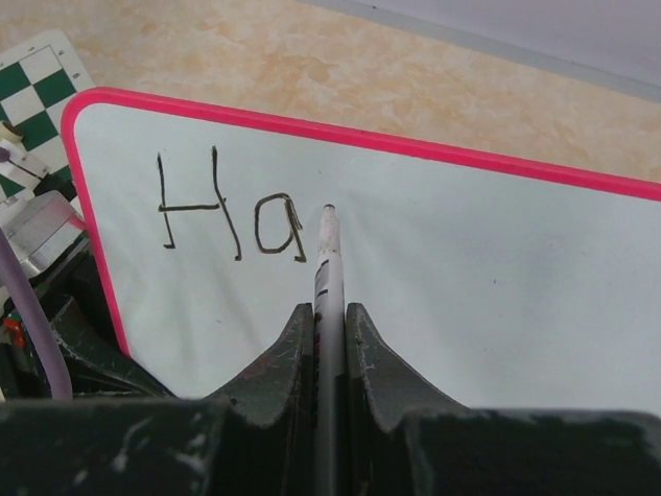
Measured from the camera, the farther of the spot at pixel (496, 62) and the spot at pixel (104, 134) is the spot at pixel (496, 62).
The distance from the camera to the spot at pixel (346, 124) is 18.3 inches.
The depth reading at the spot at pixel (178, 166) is 8.4 inches.
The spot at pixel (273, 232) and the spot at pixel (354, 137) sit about 2.5 inches from each other.
